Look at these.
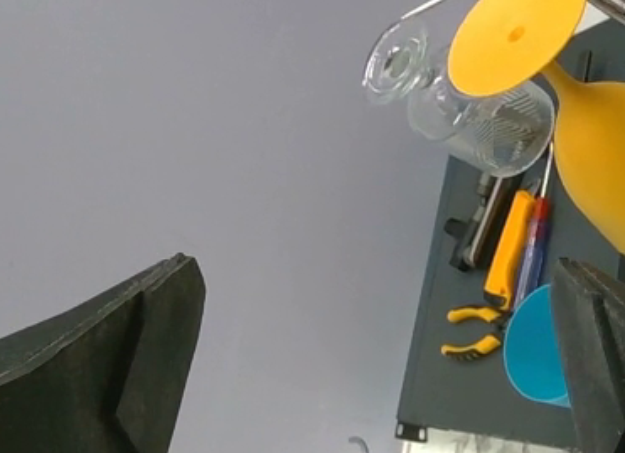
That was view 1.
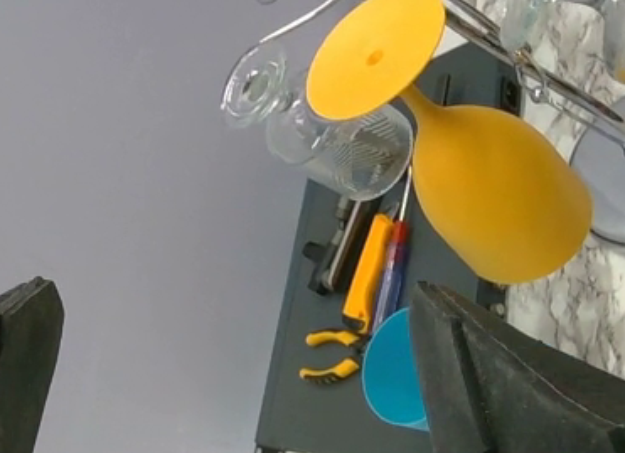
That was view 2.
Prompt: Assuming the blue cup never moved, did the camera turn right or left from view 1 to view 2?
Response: right

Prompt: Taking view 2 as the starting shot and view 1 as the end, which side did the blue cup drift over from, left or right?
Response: left

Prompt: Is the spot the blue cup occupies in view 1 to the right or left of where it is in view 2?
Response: right

